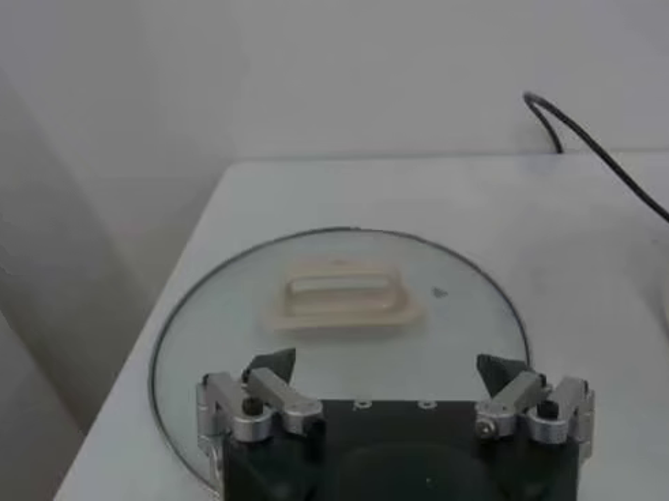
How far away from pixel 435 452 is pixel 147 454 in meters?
0.212

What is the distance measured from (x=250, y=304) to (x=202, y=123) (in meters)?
0.300

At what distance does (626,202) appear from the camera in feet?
1.543

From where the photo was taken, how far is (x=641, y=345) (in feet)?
1.023

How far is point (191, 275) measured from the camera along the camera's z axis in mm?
408

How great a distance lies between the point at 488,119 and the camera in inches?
21.98

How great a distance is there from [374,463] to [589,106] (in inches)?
22.76

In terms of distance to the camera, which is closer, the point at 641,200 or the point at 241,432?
the point at 241,432

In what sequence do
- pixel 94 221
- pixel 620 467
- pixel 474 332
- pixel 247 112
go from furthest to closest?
pixel 94 221 > pixel 247 112 > pixel 474 332 > pixel 620 467

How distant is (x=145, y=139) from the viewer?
1.909 ft

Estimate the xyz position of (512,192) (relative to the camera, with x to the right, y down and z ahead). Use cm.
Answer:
(20.2, -6.5, 49.4)

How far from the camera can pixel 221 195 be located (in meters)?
0.525

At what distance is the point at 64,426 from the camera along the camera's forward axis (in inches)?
28.12

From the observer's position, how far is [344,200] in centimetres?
49.6

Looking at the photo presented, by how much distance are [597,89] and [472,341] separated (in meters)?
0.409

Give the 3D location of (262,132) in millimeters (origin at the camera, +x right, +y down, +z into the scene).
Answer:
(-90, -149, 574)

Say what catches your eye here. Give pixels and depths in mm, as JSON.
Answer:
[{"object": "beige handle", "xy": [345, 301], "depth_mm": 313}]

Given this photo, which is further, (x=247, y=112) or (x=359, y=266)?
(x=247, y=112)
